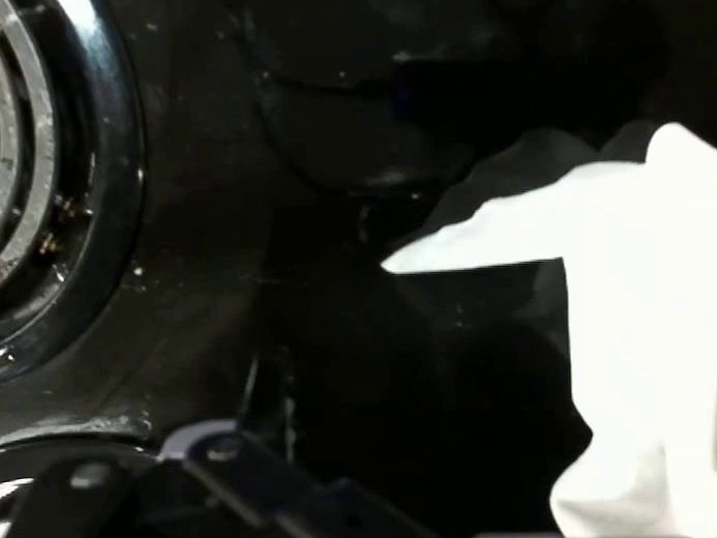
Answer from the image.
<question>Can you tell how far the spot at pixel x=282, y=272 is from the camera? Answer in centimeters. Use a full sentence.</question>
<answer>The distance from the camera to the spot at pixel x=282, y=272 comes out to 25.6 centimetres.</answer>
<question>Let me know the depth of the spot at pixel x=420, y=141. Answer in centimeters. Use a full sentence.</question>
<answer>The estimated depth of the spot at pixel x=420, y=141 from the camera is 24.1 centimetres.</answer>
<question>How far away from the viewer does the spot at pixel x=366, y=265 sit? Answer in centimeters. Use a full sentence.</question>
<answer>The camera sees the spot at pixel x=366, y=265 at a depth of 25.2 centimetres.</answer>
<question>Range to the spot at pixel x=101, y=6? Answer in centimeters. Use a full sentence.</question>
<answer>The range from the camera to the spot at pixel x=101, y=6 is 24.2 centimetres.</answer>
<question>camera to the spot at pixel x=305, y=227 distance pls
Answer in centimeters. Use a full sentence.</question>
<answer>The spot at pixel x=305, y=227 is at a depth of 25.2 centimetres.</answer>
<question>Let me know the depth of the spot at pixel x=249, y=470. Answer in centimeters. Use a full sentence.</question>
<answer>In this image, the depth of the spot at pixel x=249, y=470 is roughly 10.9 centimetres.</answer>
<question>How far is the spot at pixel x=101, y=6 away from the spot at pixel x=366, y=265? Answer in centimeters. Use a full sentence.</question>
<answer>Measured point to point, the spot at pixel x=101, y=6 and the spot at pixel x=366, y=265 are 11.6 centimetres apart.</answer>
<question>Guess how far the spot at pixel x=241, y=174 is from the lens. Answer in centimeters. Use a full sentence.</question>
<answer>The picture puts the spot at pixel x=241, y=174 at a depth of 25.1 centimetres.</answer>
